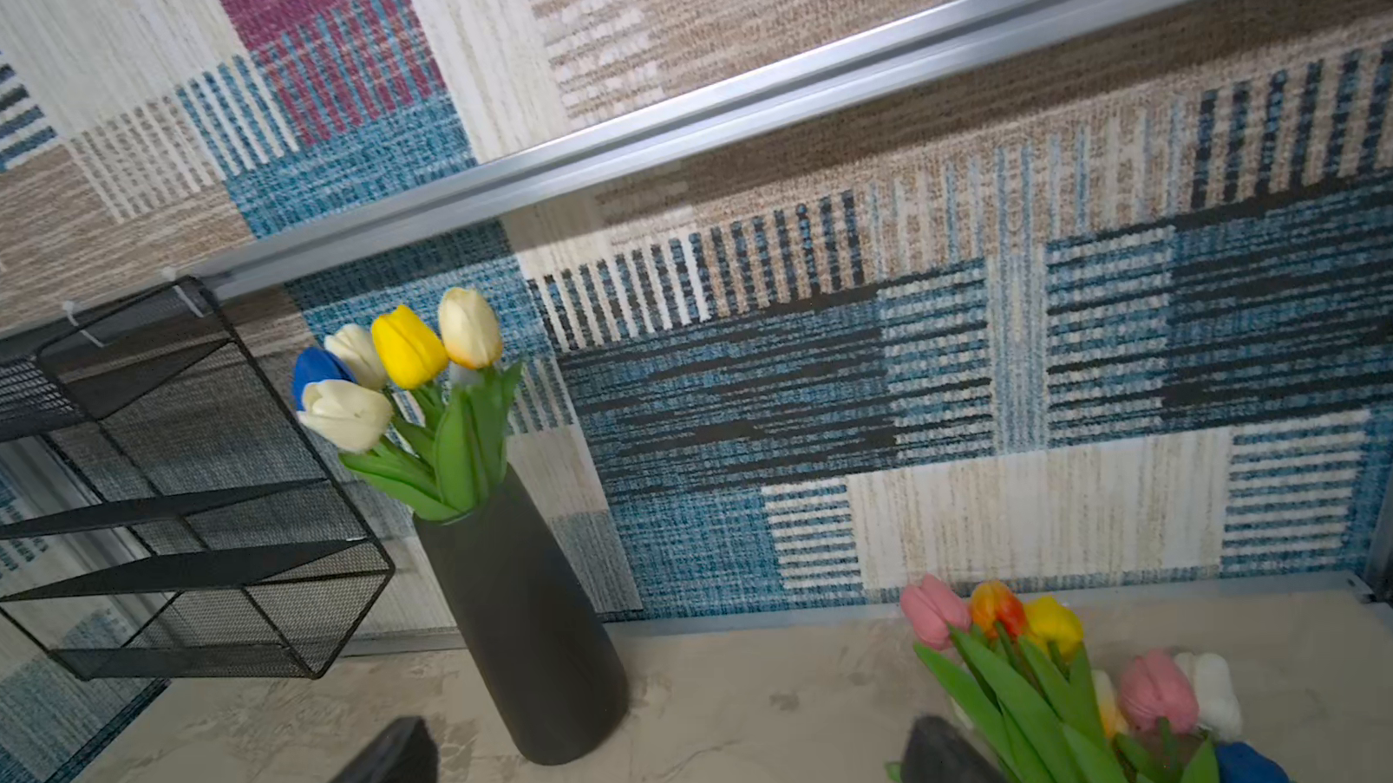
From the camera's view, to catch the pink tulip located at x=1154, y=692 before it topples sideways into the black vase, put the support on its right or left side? Left.
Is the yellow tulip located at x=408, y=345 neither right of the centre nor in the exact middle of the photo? Yes.
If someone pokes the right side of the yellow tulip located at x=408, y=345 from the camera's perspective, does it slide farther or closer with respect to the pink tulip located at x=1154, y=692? Farther.
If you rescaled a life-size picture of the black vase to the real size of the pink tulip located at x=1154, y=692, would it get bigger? No.
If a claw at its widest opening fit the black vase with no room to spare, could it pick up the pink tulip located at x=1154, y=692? Yes.
